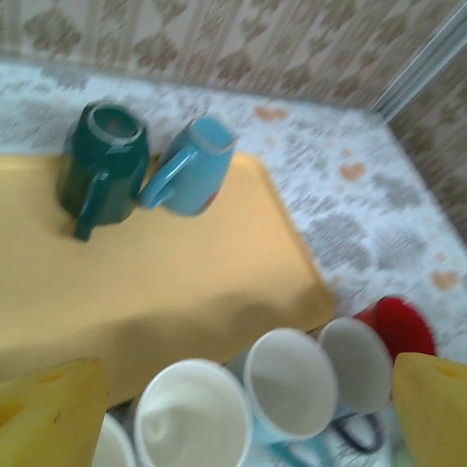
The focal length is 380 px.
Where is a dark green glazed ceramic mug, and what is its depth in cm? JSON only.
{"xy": [106, 148], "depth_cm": 32.4}
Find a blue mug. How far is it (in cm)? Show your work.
Pixel: (188, 180)
Opposite edges: (169, 209), (222, 122)
Size in the image = √((222 - 169)² + (209 - 122)²) = 102 px
True size ≈ 11.6 cm
Depth = focal length · true size / size in the image = 380 · 11.6 / 102 = 43.2 cm
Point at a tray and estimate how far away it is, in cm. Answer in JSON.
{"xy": [164, 287], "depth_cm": 40.0}
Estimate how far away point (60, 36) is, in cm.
50.2
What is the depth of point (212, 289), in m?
0.42
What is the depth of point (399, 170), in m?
0.77
